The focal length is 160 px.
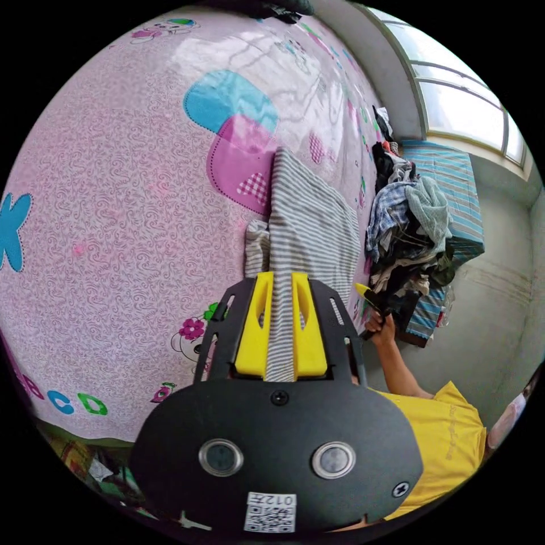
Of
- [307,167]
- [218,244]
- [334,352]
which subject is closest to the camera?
[334,352]

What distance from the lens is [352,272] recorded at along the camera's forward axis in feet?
1.470

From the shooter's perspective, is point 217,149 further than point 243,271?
No

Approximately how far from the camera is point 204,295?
0.191 m

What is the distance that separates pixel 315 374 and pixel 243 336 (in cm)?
3.8

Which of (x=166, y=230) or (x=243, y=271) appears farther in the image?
(x=243, y=271)

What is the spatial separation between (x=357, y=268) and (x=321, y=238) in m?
0.403

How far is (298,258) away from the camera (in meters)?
0.256

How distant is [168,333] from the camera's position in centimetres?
16.4

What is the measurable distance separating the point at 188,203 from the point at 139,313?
13.0 centimetres

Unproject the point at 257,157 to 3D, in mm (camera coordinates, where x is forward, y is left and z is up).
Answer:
(189, 23, 168)

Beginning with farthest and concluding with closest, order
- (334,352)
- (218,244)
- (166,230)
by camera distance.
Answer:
1. (218,244)
2. (166,230)
3. (334,352)

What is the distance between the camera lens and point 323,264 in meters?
0.312

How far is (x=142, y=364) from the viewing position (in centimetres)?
13.9

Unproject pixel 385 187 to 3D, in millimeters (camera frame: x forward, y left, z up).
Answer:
(581, -532, 423)

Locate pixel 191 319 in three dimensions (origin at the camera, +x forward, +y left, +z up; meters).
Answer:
(0.184, 0.105, -0.054)

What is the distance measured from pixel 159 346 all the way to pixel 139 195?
0.170m

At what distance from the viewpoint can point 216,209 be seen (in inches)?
6.81

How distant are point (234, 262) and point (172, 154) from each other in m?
0.152

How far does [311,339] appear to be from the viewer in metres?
0.074

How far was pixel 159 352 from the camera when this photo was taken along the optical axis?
0.511 feet

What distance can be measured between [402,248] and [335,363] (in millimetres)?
1001

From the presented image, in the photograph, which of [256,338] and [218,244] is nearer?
[256,338]
